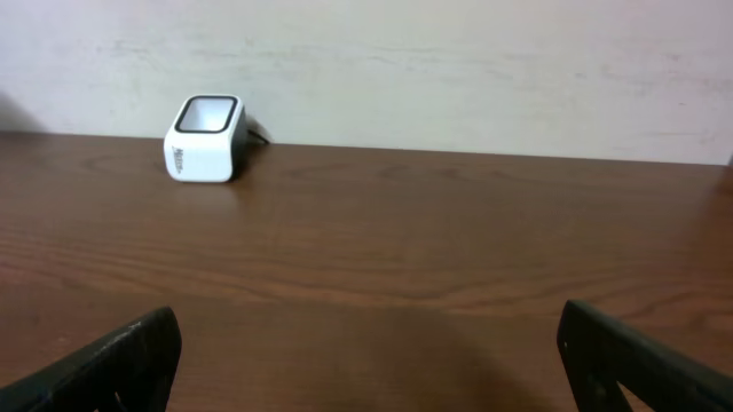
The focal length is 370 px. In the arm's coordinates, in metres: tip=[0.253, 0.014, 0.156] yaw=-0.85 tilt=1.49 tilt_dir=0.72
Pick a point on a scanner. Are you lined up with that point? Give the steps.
Scanner: at (206, 136)
Going straight down, the gripper lands: below the image
Error right in the image ~ -0.204 m
Error up in the image ~ 0.388 m
Image right, in the arm's axes = (cos(yaw), sin(yaw)) = (cos(-0.85), sin(-0.85)) = (0.660, -0.751)
Image up, in the arm's axes = (-sin(yaw), cos(yaw)) = (0.751, 0.660)
Move = error right * image right + error up * image up = -0.204 * (0.660, -0.751) + 0.388 * (0.751, 0.660) = (0.157, 0.409) m
Target = tip + move = (0.253, 0.014) + (0.157, 0.409) = (0.410, 0.423) m
Distance to move = sqrt(0.157**2 + 0.409**2) = 0.438 m
Lined up (within 0.02 m)? 0.438 >= 0.02, so no
